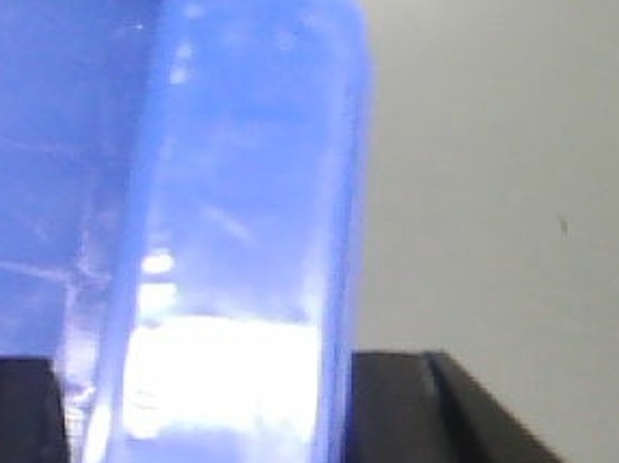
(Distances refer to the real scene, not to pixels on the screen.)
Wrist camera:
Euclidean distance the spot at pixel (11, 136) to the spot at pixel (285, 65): 7.5 inches
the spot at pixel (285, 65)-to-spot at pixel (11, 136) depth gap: 6.8 inches
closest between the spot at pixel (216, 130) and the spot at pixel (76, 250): the spot at pixel (216, 130)
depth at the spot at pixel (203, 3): 4.4 inches
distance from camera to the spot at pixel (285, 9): 4.4 inches
